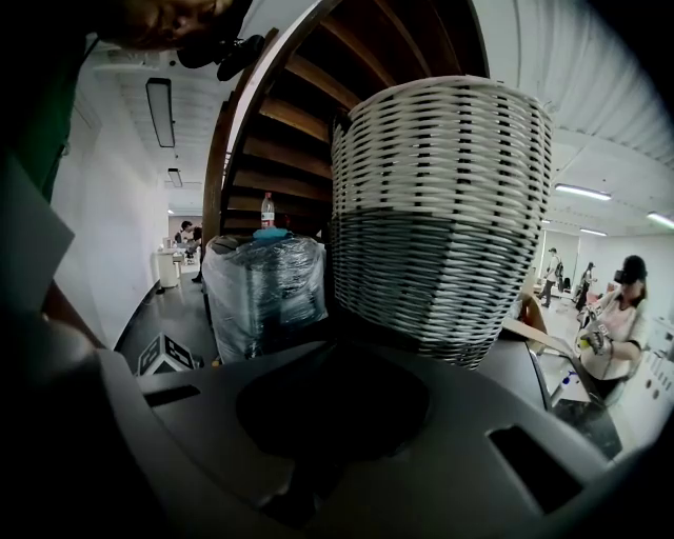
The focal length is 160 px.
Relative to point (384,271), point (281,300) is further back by 0.49 m.
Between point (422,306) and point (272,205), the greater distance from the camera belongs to point (272,205).
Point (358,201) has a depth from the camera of 0.19 m.
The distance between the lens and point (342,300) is 0.27 m.
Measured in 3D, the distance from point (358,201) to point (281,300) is 0.61 m.
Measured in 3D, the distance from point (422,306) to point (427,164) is 0.15 m.
